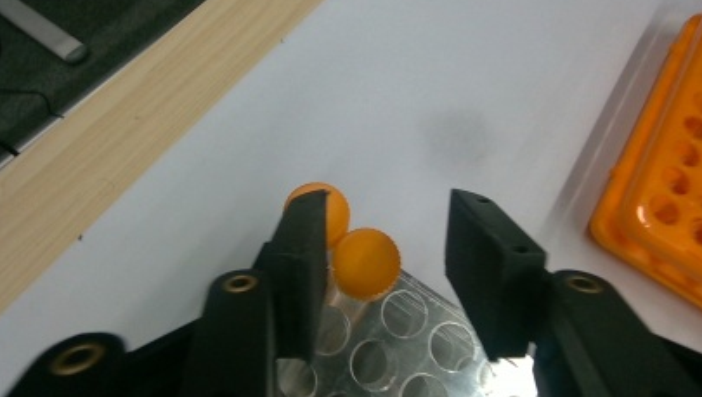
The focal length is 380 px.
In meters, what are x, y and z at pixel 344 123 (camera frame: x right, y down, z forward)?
(-0.005, -0.054, 0.274)

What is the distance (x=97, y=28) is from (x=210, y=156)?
1191mm

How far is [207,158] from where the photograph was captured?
258 mm

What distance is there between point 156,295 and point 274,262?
18.9 cm

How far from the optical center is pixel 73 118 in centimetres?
28.9

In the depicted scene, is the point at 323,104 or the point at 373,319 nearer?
the point at 373,319

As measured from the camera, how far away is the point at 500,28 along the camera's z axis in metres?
0.315

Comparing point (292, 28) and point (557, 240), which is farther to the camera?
point (292, 28)

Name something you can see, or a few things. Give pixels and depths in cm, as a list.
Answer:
- orange-capped tube (368, 264): 9.0 cm

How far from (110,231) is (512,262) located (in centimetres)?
24.6

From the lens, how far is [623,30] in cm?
32.2

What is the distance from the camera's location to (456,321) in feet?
0.520

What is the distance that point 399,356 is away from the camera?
152 mm

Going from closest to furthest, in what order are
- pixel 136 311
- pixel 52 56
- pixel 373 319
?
pixel 373 319, pixel 136 311, pixel 52 56

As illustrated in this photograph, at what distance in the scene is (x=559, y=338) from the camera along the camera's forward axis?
62 millimetres

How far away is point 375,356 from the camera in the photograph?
151 mm

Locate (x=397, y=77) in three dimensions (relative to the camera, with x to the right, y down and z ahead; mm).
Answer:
(36, -94, 292)

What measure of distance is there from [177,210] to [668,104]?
32.5 cm
